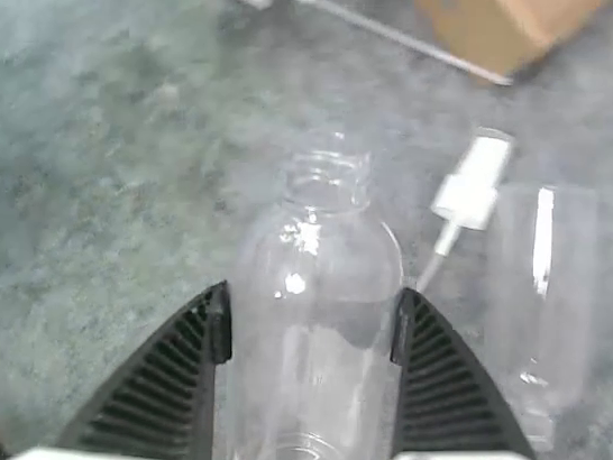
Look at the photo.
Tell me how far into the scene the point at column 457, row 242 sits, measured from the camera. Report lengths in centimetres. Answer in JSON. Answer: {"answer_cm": 24.0}
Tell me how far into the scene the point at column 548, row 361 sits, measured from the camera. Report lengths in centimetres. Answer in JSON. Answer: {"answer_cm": 24.6}
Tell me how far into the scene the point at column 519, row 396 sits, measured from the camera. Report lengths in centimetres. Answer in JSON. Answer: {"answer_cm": 24.4}
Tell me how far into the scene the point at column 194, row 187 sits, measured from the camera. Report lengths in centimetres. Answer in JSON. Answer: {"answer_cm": 22.5}
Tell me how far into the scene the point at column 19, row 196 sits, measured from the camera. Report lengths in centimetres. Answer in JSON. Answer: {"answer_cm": 21.8}
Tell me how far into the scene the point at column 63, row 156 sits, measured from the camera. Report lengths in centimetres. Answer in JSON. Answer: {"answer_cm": 21.9}
